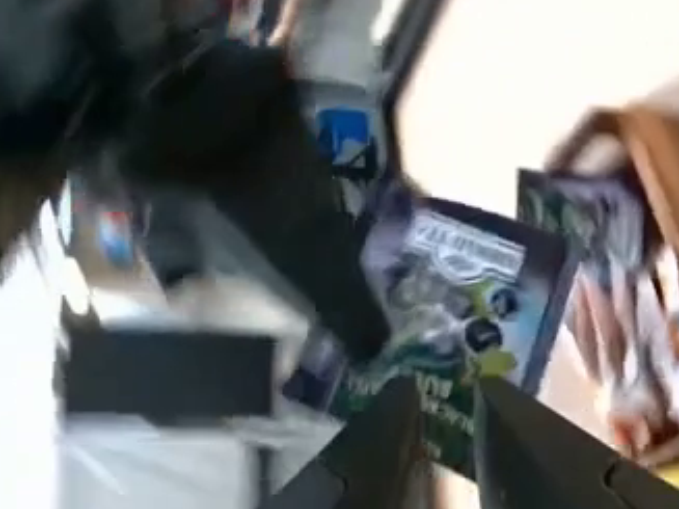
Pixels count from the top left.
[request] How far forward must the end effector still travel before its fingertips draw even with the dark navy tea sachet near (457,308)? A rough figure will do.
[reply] About 7 centimetres.
